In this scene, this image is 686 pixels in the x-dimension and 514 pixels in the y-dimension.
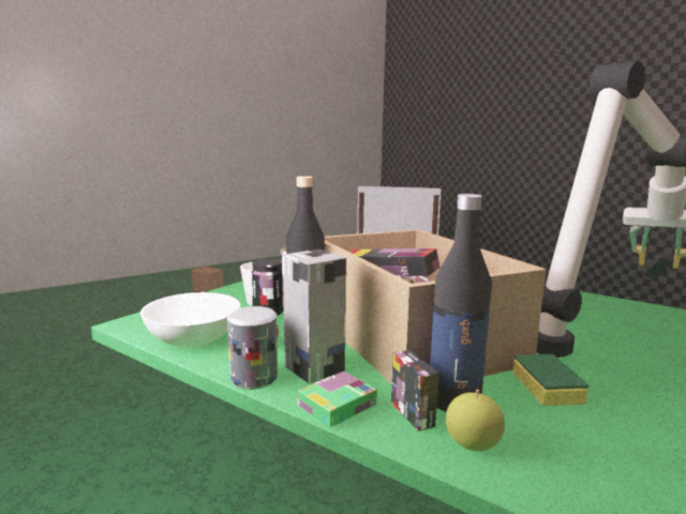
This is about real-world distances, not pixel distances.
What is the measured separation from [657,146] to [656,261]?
12.32 inches

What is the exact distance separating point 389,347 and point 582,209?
0.415 metres

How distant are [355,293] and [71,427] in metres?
1.559

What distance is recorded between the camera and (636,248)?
1.055 m

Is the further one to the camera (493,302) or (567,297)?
(567,297)

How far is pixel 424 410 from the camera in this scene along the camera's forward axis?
2.040 feet

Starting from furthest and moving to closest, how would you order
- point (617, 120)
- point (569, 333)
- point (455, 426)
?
point (569, 333) → point (617, 120) → point (455, 426)

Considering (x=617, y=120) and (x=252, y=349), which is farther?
(x=617, y=120)

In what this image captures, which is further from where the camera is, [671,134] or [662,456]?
[671,134]

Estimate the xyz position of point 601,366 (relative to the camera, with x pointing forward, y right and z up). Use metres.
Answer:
(0.816, 0.442, -0.187)

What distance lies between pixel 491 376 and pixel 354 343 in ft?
0.791

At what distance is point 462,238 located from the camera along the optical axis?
24.94 inches

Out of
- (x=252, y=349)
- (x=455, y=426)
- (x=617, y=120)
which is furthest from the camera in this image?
(x=617, y=120)

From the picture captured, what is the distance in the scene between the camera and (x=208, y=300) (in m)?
0.973

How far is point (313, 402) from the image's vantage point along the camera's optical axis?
651 millimetres

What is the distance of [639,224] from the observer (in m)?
1.001

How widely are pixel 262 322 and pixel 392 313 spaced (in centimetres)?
19.6

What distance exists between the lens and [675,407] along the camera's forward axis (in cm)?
69.2

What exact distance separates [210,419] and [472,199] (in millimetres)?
1617

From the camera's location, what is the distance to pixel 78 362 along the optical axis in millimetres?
2356

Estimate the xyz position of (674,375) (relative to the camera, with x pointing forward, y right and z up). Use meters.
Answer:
(0.789, 0.547, -0.195)

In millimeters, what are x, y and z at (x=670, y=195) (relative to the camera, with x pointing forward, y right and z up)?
(909, 622, 117)

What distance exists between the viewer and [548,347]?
84.5 cm
